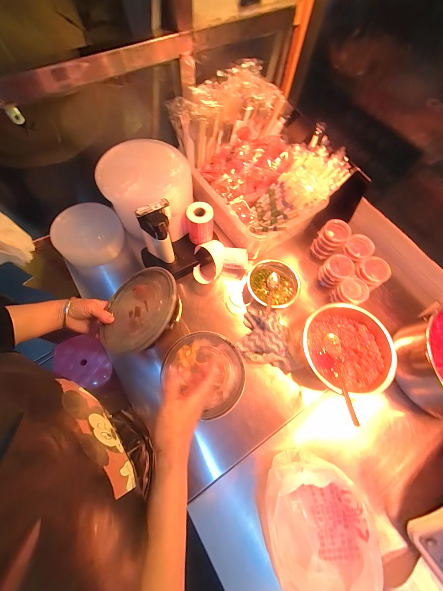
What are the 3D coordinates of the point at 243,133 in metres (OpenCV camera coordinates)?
(0.060, -0.433, 0.626)

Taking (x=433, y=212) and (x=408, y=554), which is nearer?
(x=408, y=554)

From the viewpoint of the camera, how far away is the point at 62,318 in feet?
1.433

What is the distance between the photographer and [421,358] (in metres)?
0.504

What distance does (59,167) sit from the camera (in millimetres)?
620

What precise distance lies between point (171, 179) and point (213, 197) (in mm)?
111

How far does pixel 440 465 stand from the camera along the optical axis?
1.741 ft

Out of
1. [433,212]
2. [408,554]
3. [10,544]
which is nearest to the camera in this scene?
[10,544]

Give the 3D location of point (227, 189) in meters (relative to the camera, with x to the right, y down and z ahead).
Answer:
(0.017, -0.282, 0.623)

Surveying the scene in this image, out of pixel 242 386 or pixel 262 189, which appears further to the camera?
pixel 262 189

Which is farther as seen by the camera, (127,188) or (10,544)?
(127,188)

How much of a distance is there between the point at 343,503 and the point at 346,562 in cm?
9.0

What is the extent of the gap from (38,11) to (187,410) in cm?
72.6

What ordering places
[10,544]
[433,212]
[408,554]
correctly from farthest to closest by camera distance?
[433,212] > [408,554] > [10,544]

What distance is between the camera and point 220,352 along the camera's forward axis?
497 mm

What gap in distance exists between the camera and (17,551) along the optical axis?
13.2 cm

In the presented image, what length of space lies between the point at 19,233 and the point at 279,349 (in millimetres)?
668

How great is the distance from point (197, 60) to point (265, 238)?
50.4 cm

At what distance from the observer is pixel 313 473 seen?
16.44 inches

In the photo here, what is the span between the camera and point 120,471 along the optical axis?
0.255 meters

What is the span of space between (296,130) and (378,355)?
0.850 meters

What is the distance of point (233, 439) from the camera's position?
50.3 cm

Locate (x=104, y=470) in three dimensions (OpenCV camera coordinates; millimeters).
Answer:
(-115, 172, 230)
